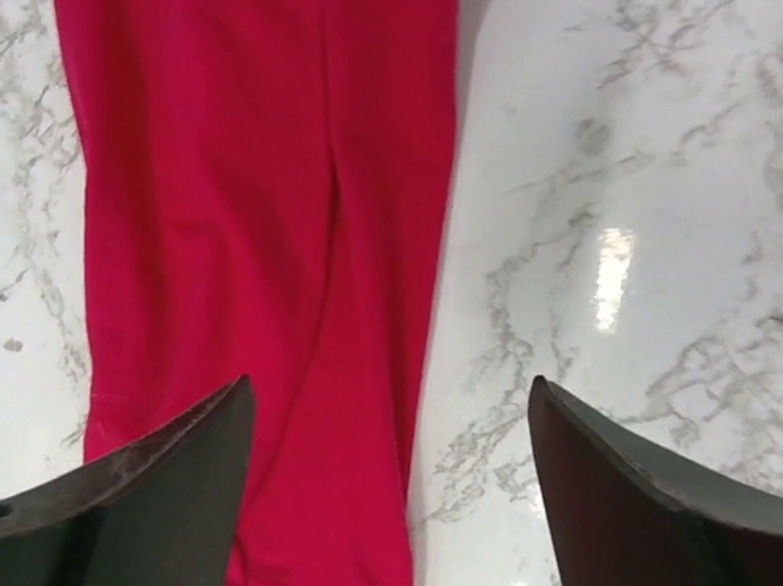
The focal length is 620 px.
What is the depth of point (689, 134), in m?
0.22
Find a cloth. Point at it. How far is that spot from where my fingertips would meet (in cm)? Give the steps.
Where the fingertips would meet: at (389, 396), depth ≈ 14.9 cm
Cloth: at (262, 76), depth ≈ 23.3 cm
Ahead = object depth - fingertip depth = 23.3 - 14.9 = 8.4 cm
Right of the fingertips ≈ -4.9 cm
Down from the fingertips ≈ -11.0 cm
Distance = √(ahead² + right² + down²) = √(8.4² + (-4.9)² + (-11.0)²) = 14.7 cm
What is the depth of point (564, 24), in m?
0.21
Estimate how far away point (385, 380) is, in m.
0.25
